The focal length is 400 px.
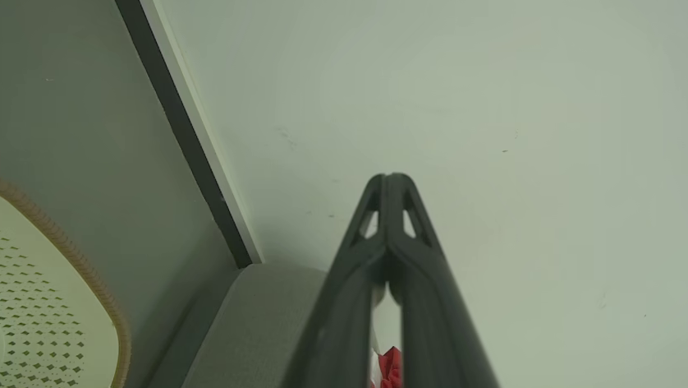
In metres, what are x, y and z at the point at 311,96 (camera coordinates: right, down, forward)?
(-0.047, -0.147, 0.597)

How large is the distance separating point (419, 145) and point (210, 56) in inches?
13.62

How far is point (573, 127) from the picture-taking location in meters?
0.531

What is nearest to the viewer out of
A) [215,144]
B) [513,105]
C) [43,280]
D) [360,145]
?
[43,280]

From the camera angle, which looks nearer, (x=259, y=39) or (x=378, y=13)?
(x=378, y=13)

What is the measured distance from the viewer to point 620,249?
0.642 metres

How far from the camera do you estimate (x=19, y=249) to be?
35.9 cm

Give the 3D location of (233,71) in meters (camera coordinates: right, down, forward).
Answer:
(-0.167, -0.189, 0.615)

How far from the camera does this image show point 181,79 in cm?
63.7

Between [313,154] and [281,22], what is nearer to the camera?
[281,22]

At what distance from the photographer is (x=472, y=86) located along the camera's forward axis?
1.723 feet

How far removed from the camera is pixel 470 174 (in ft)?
2.015

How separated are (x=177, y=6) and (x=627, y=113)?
0.659 meters

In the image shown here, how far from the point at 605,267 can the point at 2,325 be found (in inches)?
33.52

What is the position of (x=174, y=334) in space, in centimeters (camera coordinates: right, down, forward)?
(-28.0, 23.4, 69.5)

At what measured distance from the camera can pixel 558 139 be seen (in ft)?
1.796

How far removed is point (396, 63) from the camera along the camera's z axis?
1.744ft

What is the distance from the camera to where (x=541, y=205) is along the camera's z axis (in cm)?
62.1

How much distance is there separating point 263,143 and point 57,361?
0.390m

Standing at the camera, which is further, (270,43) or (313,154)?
(313,154)

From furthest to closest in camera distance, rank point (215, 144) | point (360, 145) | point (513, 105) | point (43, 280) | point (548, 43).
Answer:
point (215, 144), point (360, 145), point (513, 105), point (548, 43), point (43, 280)

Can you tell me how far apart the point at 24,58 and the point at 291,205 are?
0.424 metres

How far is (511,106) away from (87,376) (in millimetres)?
587
